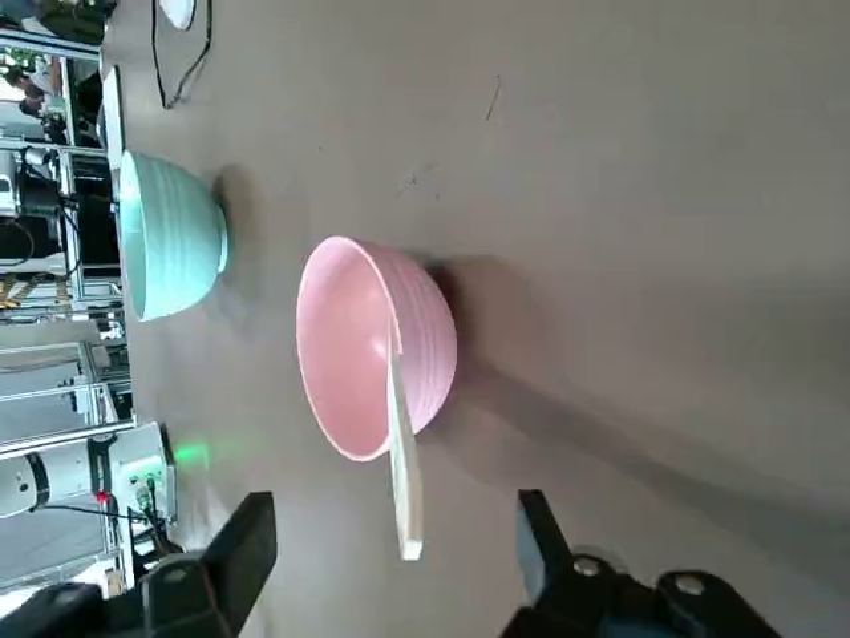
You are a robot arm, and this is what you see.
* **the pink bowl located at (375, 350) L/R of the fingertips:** Left
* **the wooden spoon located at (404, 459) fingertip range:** 1.7 cm
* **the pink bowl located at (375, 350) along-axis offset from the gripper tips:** 17.4 cm
